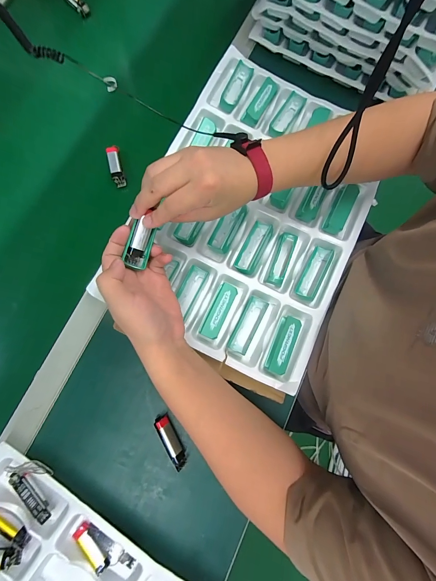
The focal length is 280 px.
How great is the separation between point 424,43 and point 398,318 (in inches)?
15.44

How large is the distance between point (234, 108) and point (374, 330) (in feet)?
1.284

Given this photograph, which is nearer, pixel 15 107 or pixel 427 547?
pixel 427 547

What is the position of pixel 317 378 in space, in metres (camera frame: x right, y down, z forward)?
(0.137, 0.119, 0.383)

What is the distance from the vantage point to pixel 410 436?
0.659 ft

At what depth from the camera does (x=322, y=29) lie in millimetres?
417

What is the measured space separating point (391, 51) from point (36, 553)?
2.046 ft

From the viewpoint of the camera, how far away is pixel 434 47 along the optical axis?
0.362 meters

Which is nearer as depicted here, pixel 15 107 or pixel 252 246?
pixel 252 246

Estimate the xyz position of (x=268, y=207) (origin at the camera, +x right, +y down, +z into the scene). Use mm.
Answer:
(77, -128, 418)

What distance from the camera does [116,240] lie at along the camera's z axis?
0.310 meters

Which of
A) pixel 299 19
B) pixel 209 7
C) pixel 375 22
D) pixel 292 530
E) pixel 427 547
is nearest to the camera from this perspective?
pixel 427 547

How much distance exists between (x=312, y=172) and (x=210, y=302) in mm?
211

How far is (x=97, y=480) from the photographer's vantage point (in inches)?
14.33

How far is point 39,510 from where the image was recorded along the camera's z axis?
0.346 m

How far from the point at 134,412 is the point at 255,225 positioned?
31.8 cm

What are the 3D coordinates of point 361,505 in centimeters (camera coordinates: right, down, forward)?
(11.9, 17.7, 23.6)

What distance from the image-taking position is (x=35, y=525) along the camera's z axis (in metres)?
0.349

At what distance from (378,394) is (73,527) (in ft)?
1.319

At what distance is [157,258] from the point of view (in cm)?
32.7

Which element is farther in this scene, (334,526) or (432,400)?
(334,526)

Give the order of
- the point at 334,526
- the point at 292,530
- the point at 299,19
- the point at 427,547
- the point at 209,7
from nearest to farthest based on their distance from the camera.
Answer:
1. the point at 427,547
2. the point at 334,526
3. the point at 292,530
4. the point at 299,19
5. the point at 209,7

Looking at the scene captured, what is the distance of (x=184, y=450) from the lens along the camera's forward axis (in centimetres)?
37.9
